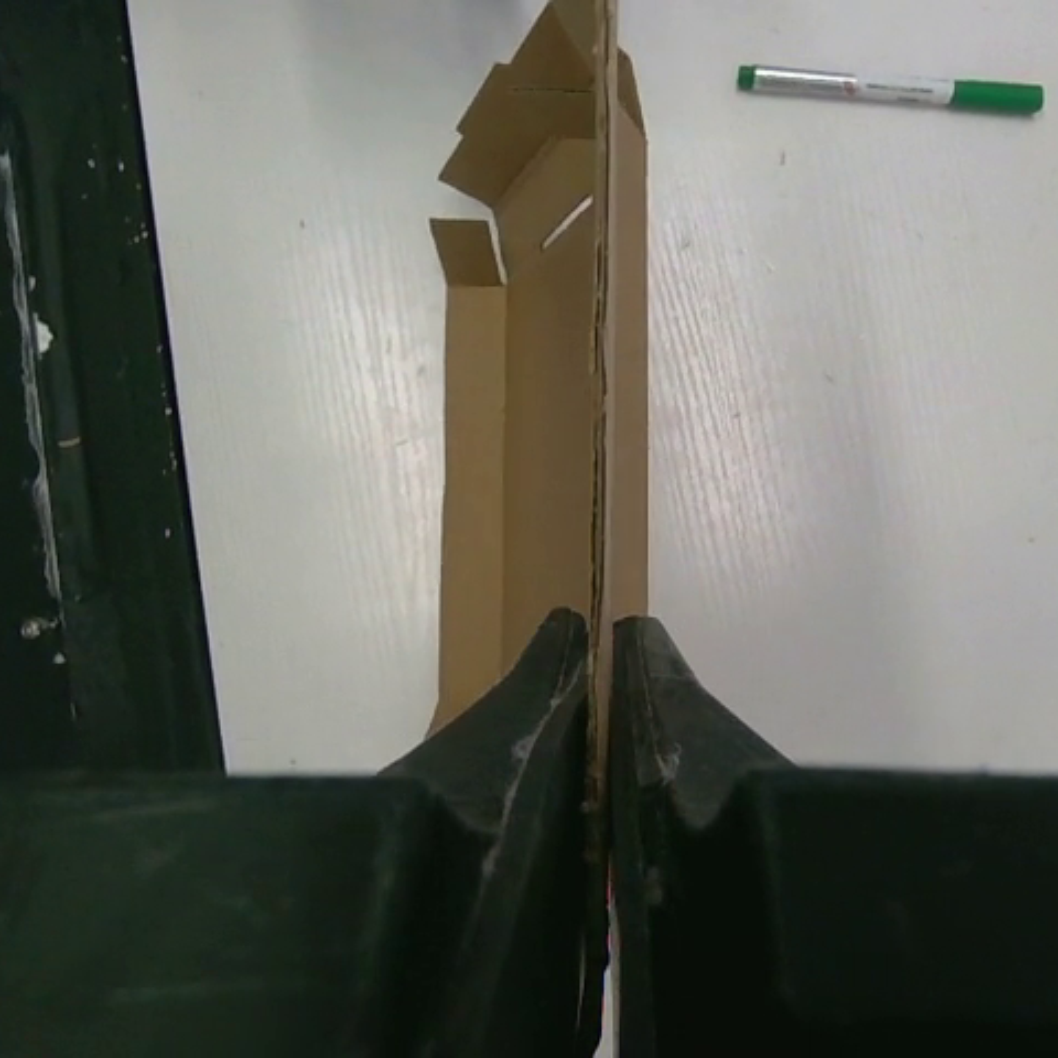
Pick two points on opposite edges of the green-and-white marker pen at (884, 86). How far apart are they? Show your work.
Real size ≈ 14.0 cm
Opposite edges: (739, 75), (1042, 100)
Size in pixels = √((1042 − 739)² + (100 − 75)²) = 304 px
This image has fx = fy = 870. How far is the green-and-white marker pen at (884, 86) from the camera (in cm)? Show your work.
Distance = focal length × real size ÷ size in pixels = 870 × 14.0 ÷ 304 = 40.1 cm
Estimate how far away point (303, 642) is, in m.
0.396
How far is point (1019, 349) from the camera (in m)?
0.397
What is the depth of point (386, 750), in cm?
39.2
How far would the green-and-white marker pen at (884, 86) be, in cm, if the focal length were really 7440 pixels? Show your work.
Distance = focal length × real size ÷ size in pixels = 7440 × 14.0 ÷ 304 = 342.6 cm
